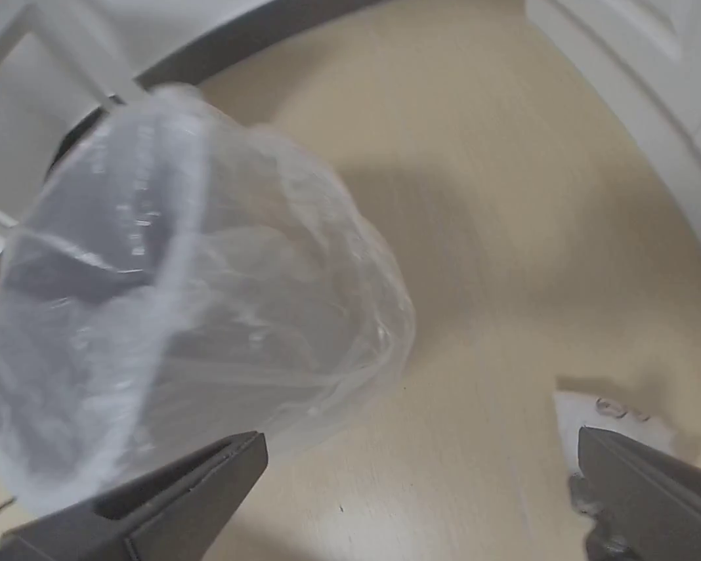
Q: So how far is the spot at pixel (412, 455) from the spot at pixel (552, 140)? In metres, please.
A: around 0.379 m
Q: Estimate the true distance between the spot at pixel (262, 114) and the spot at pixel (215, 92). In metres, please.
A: around 0.198 m
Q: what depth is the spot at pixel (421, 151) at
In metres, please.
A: around 0.401 m
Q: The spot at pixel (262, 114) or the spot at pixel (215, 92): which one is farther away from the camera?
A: the spot at pixel (215, 92)
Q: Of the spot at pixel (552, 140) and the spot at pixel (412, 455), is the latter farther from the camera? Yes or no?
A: no
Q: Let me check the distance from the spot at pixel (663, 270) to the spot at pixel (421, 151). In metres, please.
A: around 0.308 m
